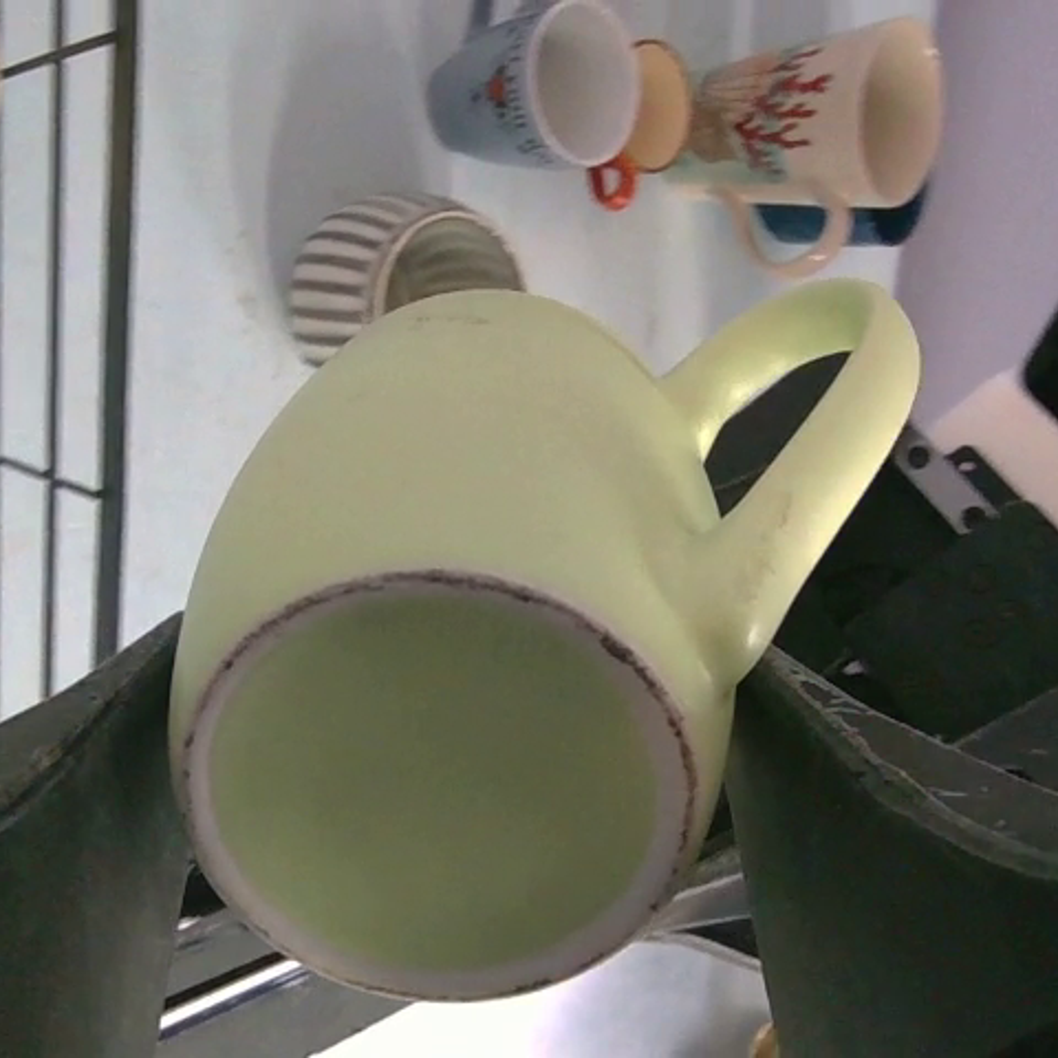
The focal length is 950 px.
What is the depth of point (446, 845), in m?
0.102
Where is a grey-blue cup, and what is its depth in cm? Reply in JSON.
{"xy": [534, 93], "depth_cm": 39.7}
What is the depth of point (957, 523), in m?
0.217
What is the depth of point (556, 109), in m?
0.433
